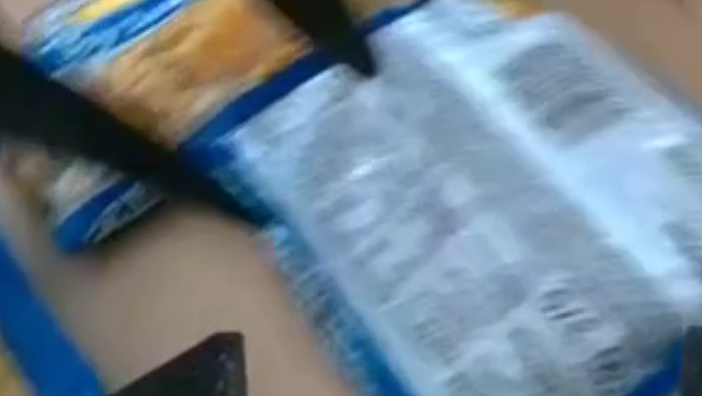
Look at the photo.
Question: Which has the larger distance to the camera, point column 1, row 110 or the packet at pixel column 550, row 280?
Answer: the packet at pixel column 550, row 280

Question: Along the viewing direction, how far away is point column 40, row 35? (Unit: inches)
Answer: approximately 10.6 in

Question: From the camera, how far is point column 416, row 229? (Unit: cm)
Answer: approximately 18.4 cm

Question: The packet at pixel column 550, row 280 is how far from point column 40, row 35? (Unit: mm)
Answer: approximately 192 mm

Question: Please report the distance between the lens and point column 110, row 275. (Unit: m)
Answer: approximately 0.236 m

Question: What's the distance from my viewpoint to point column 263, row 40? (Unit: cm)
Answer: approximately 23.2 cm

